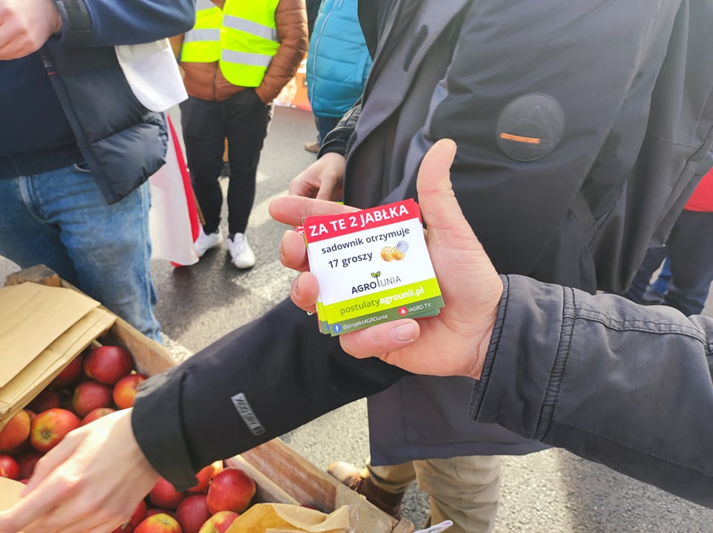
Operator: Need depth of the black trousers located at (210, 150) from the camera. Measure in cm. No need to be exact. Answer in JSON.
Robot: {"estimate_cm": 324}
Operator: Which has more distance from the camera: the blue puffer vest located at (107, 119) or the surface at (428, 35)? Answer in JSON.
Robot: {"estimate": "blue puffer vest located at (107, 119)"}
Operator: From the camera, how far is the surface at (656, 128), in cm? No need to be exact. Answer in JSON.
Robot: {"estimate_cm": 113}
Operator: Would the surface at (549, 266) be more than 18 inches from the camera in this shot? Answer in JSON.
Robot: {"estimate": true}
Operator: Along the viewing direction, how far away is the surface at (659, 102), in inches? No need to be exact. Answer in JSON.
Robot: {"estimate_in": 43}
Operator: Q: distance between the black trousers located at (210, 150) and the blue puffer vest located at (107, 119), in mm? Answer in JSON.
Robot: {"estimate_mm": 1596}
